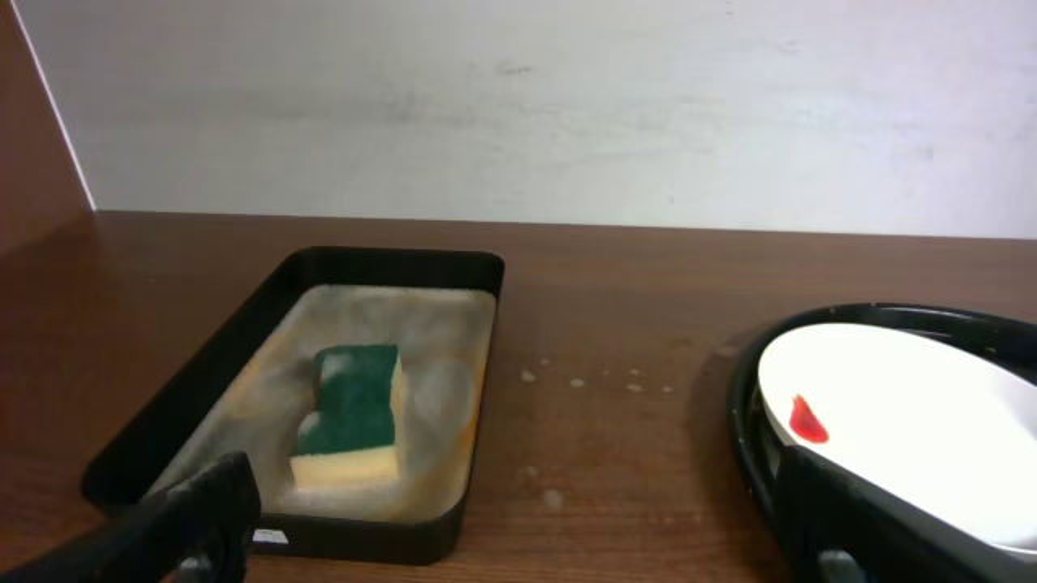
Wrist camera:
range the black tray at [123, 470] to the sponge at [344, 454]	11.1cm
the sponge at [344, 454] measured width	5.1cm
the black tray at [123, 470] observed depth	26.9cm
